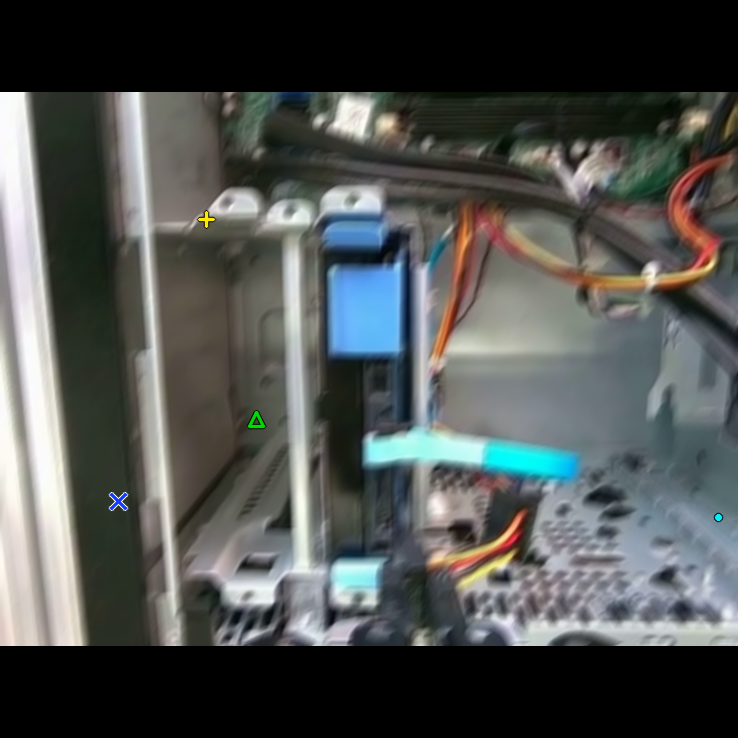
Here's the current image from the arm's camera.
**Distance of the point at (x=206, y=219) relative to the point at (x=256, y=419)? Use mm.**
186

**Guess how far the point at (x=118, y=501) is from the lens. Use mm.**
164

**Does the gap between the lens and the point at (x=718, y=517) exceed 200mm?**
yes

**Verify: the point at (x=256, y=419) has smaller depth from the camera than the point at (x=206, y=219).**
no

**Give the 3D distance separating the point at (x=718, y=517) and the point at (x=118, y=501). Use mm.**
258

